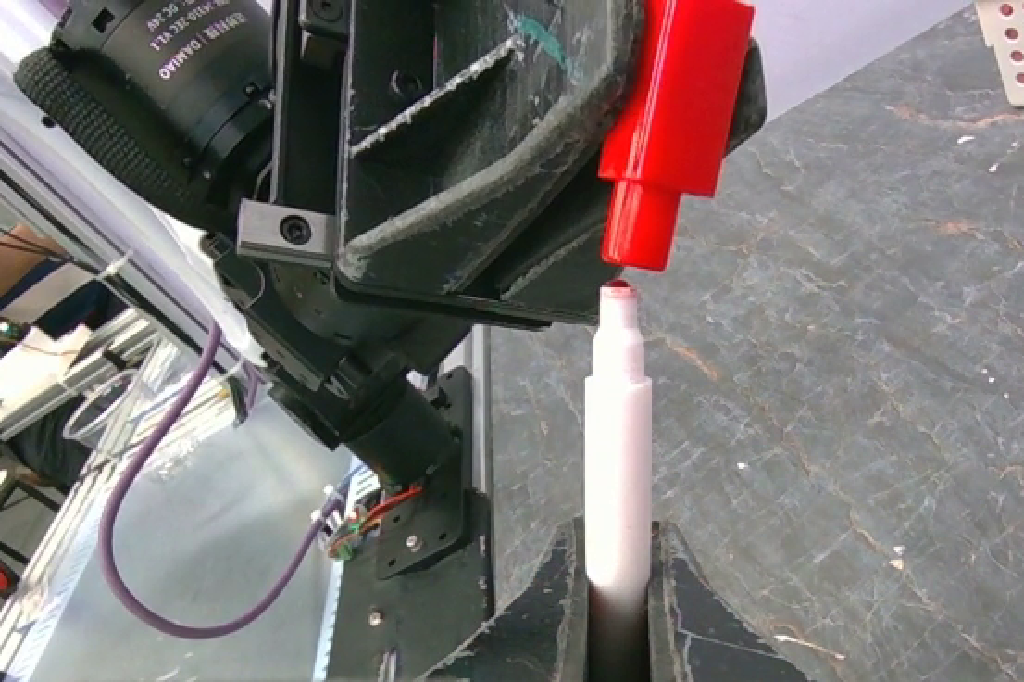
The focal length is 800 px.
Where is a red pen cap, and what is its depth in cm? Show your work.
Pixel: (661, 158)
Edge pixels: (617, 118), (727, 144)
Span in the image = √((727 - 617)² + (144 - 118)²) = 113 px
Real span ≈ 1.4 cm
Distance = focal length · real span / span in the image = 800 · 1.4 / 113 = 9.9 cm
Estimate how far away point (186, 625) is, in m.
0.566
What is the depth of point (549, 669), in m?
0.080
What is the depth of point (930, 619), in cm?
32.7
